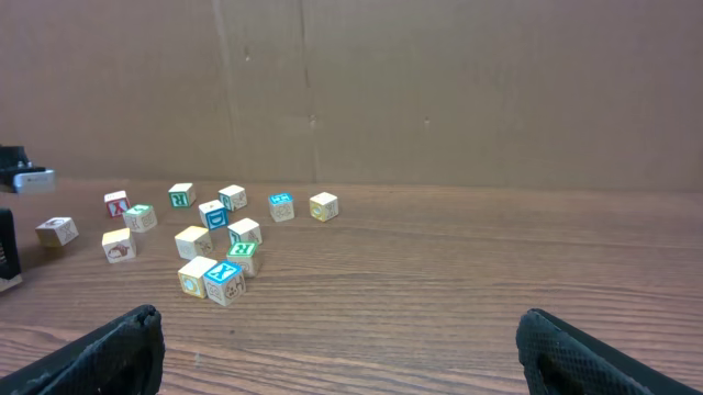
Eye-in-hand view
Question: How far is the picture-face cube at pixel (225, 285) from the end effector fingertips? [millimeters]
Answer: 299 millimeters

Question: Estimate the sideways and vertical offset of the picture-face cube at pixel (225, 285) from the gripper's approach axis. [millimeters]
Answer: left: 126 millimeters, then down: 162 millimeters

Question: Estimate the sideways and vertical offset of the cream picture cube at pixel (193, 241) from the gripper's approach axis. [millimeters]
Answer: left: 190 millimeters, then down: 160 millimeters

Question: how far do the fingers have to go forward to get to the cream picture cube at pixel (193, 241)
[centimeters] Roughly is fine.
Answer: 30 centimeters

